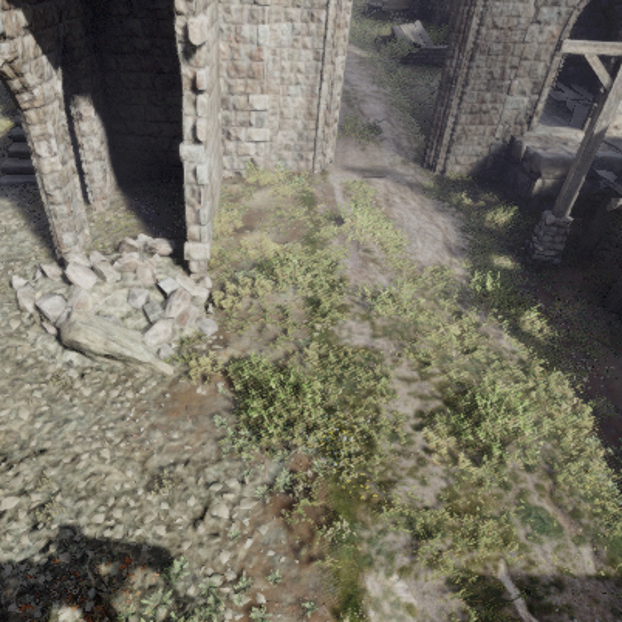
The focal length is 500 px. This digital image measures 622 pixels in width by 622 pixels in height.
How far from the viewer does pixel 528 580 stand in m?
6.85

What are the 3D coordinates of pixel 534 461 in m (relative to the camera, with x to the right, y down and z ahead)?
(3.68, 2.55, 8.36)

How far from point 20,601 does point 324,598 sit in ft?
13.4

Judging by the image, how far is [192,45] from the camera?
31.3ft

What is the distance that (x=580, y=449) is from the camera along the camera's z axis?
8.84 meters

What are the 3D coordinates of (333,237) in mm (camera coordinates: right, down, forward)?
(523, -1825, 13296)

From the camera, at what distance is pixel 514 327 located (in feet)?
37.0

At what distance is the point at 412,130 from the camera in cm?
1954

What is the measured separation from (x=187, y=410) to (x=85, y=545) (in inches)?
111

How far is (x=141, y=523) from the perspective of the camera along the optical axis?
6.93 meters

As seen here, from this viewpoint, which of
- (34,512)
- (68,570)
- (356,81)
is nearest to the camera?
(68,570)

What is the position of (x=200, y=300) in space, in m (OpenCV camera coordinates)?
(-2.52, -0.18, 11.05)

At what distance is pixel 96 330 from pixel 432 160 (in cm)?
1224

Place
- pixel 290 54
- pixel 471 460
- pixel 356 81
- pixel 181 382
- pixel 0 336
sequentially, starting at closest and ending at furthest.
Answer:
pixel 471 460 → pixel 181 382 → pixel 0 336 → pixel 290 54 → pixel 356 81

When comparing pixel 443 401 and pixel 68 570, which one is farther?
pixel 443 401

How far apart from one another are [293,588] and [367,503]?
177cm

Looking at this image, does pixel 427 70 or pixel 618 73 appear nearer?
pixel 618 73

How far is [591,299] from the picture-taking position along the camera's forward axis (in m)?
12.5

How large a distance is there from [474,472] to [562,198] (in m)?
7.58

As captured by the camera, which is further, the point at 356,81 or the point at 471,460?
the point at 356,81

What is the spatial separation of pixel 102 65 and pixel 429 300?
10.8 metres

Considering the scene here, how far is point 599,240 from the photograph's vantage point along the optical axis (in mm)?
13822

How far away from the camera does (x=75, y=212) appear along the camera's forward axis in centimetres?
1176
